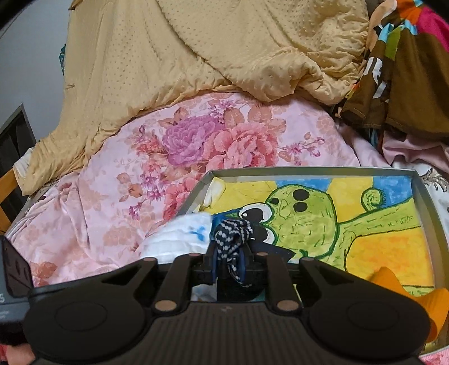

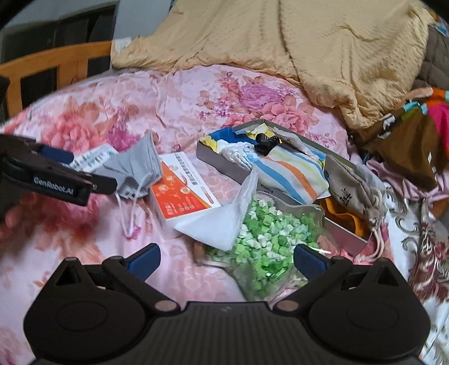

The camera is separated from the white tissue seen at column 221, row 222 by 21.3 cm.
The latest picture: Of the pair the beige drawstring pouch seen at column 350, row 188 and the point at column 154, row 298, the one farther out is the beige drawstring pouch seen at column 350, row 188.
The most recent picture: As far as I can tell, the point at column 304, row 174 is 30.7 cm from the camera.
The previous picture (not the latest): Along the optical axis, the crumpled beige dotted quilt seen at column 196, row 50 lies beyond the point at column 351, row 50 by 16.6 cm.
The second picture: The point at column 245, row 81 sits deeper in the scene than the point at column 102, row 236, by 40.1 cm.
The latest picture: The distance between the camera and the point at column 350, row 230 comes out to 27.9 cm.
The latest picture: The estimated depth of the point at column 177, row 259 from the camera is 23.5 cm.
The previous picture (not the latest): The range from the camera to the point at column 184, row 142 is 41.8 cm.
